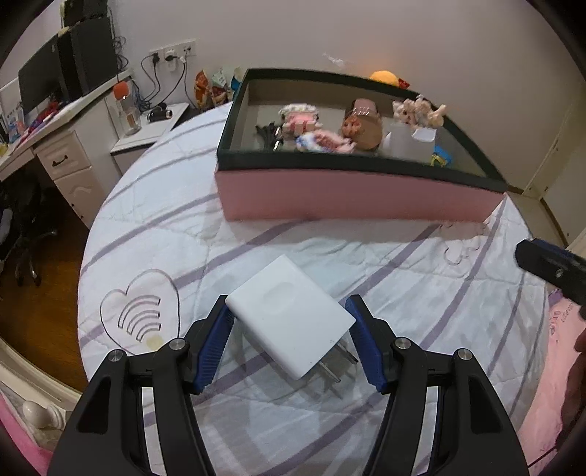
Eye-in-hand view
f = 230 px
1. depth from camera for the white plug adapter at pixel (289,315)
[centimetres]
Roughly 9.4cm from the viewpoint.
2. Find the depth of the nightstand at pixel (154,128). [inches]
31.0in, roughly.
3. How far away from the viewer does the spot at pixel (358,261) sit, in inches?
6.0in, roughly.
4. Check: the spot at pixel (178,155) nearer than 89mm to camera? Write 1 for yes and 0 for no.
0
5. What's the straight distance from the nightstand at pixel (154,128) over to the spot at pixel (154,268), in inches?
Looks like 38.2in.
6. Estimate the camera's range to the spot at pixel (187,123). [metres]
Maybe 0.258m.
